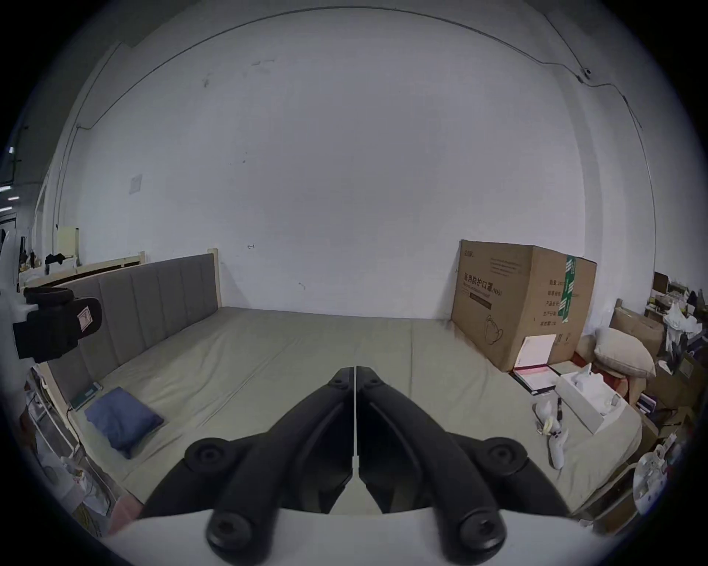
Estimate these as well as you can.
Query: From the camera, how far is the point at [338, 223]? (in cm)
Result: About 113.1 centimeters.
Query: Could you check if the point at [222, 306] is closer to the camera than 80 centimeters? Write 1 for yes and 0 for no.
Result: 0
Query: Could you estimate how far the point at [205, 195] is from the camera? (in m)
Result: Depth: 1.093 meters.
